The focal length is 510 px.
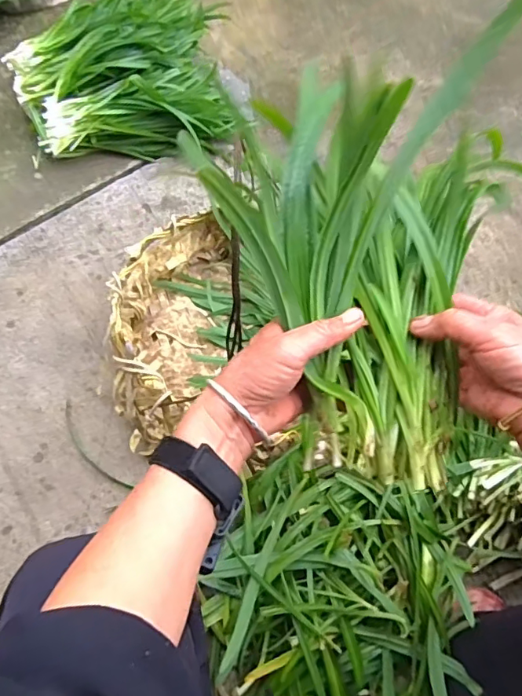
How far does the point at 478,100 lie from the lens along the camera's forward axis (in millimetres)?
1206

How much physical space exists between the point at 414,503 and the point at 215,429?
1.445ft

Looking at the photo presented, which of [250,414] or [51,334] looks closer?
[250,414]

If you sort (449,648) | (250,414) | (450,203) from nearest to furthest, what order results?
(250,414) → (450,203) → (449,648)

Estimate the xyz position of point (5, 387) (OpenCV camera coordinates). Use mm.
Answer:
(-407, 63, 806)

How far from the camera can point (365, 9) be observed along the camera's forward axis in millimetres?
1338

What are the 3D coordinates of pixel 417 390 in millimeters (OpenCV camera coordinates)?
(113, 30, 372)

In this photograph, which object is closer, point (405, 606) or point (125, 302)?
point (405, 606)

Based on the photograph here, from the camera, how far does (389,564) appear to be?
2.146 feet

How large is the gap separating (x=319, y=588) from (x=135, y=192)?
0.747 meters

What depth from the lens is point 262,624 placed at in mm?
624

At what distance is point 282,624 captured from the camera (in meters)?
0.644

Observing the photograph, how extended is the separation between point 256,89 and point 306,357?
3.605 ft

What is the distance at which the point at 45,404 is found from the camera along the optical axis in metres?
0.795

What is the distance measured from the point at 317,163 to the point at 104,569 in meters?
0.313

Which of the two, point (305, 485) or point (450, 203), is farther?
point (305, 485)

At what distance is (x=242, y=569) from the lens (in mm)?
640

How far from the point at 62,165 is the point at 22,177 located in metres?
0.082

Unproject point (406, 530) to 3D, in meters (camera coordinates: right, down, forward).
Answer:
(0.183, 0.229, 0.653)

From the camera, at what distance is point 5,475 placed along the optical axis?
0.751m

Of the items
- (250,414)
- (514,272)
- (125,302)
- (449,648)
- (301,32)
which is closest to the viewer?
(250,414)

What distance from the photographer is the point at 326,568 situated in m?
0.632

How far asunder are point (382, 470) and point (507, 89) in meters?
1.205
